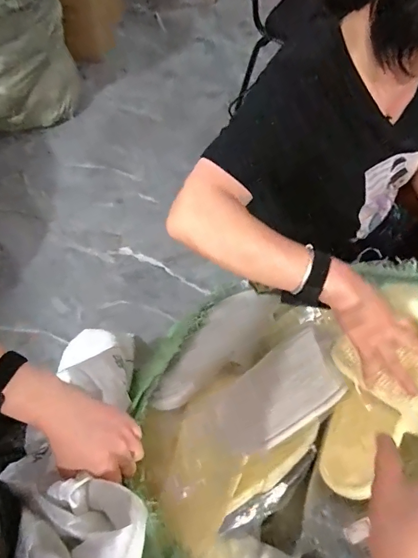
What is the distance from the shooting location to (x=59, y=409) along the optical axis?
42.1 centimetres

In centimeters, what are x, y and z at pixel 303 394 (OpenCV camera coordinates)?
(12.7, 15.8, 55.1)

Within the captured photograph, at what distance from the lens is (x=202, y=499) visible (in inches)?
18.13

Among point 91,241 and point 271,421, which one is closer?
point 271,421

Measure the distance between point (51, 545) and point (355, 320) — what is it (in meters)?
0.43

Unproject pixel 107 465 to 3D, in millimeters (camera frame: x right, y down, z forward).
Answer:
(-106, 195, 409)

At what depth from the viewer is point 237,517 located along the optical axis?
0.53m

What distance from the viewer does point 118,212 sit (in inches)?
66.92

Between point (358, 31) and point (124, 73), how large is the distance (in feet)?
5.08

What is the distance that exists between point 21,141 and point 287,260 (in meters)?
1.68

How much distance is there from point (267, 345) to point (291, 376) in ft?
0.27

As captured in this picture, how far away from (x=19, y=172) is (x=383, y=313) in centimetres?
178.4

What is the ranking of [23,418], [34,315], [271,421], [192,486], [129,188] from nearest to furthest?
[23,418] < [192,486] < [271,421] < [34,315] < [129,188]

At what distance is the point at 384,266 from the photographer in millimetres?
718

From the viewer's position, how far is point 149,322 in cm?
156.9

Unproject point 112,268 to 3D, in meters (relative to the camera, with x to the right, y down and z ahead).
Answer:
(-0.397, -0.035, 1.627)

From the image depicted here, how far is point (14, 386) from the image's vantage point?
1.308ft

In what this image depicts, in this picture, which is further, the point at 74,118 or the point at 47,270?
the point at 74,118

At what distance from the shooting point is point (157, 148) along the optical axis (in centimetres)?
195.8

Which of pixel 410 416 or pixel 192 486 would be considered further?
pixel 410 416

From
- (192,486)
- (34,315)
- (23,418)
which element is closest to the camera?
(23,418)

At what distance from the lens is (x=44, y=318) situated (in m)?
1.56

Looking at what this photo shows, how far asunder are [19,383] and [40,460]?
0.14 meters
